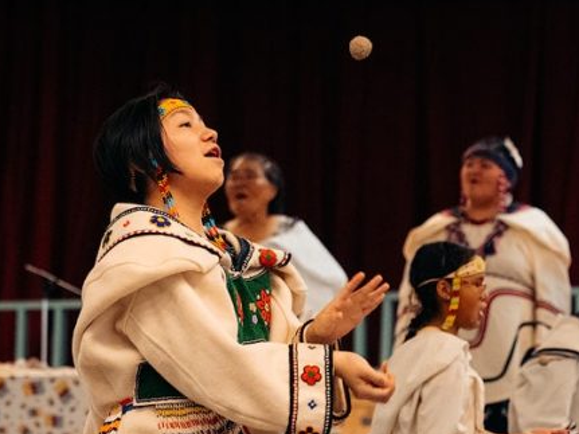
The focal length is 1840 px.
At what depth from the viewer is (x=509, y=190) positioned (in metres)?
5.82

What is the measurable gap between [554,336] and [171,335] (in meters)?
1.95

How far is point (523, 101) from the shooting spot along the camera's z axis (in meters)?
9.33

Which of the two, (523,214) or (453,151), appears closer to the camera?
(523,214)

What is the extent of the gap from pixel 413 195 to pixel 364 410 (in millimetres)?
2091

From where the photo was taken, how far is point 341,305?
3340 mm

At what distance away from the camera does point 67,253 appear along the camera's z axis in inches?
386

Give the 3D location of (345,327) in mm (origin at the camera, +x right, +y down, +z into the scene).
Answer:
(103, 202, 3376)

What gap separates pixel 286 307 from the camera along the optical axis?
12.4 ft

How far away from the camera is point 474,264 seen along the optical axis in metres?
4.53

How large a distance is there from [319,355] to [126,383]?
38 centimetres

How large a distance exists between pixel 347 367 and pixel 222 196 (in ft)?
21.1

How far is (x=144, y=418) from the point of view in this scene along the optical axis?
3.46 m

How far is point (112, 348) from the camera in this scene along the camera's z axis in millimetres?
3489

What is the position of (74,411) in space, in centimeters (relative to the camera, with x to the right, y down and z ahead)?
(-75, 68, 649)

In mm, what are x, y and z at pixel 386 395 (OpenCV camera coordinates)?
(176, 326, 3356)

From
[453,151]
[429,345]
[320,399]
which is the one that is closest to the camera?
[320,399]

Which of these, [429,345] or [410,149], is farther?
[410,149]

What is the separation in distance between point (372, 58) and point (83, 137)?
1.60m

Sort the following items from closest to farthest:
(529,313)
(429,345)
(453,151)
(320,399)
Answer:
1. (320,399)
2. (429,345)
3. (529,313)
4. (453,151)

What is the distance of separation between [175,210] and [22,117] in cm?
648

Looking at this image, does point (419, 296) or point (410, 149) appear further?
point (410, 149)

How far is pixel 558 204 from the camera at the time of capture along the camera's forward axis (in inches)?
361
